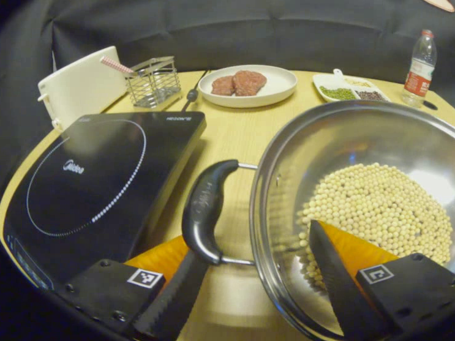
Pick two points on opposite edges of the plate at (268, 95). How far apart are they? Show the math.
Physical size ≈ 22.4 cm
Edge pixels: (198, 86), (296, 86)
Size in the image = 296 - 198 = 98 px
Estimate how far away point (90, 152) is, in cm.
19.1
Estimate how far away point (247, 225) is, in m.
0.184
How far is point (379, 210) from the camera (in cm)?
16.5
